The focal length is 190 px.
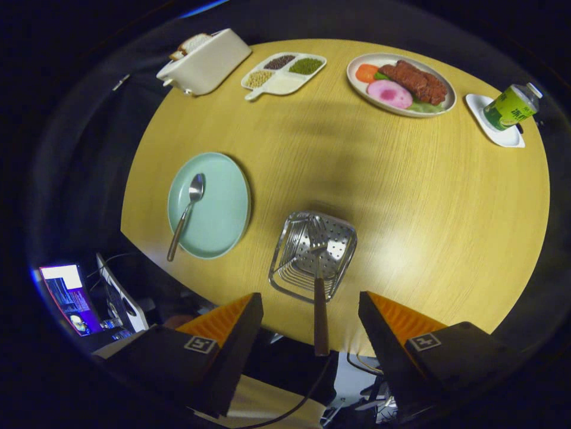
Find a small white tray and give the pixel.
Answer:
[507,138]

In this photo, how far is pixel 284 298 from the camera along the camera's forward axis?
288 mm

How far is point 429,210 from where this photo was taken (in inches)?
8.64

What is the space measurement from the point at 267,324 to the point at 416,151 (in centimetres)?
41.3

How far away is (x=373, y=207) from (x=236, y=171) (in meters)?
0.224

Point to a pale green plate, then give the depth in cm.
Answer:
(222,205), 32.5 cm

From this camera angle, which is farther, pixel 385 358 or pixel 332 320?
pixel 332 320

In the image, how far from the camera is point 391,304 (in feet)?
0.338

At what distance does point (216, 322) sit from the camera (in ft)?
0.317

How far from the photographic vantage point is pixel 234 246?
0.296 meters

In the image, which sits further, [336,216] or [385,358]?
[336,216]

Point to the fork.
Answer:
(320,310)

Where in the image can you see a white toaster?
[206,62]

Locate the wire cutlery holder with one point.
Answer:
(347, 233)

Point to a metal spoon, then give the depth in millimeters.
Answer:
[186,215], 353 millimeters

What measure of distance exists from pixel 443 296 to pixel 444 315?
46 mm

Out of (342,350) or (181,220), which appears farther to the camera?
(181,220)

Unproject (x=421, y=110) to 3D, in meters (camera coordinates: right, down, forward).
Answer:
(0.204, -0.194, 0.208)

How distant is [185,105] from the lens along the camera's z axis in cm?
40.1

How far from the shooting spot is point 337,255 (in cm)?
24.9

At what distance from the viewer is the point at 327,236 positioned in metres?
0.253

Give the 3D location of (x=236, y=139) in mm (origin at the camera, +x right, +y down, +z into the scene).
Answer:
(-94, -157, 328)

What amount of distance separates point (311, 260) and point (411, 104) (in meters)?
0.328
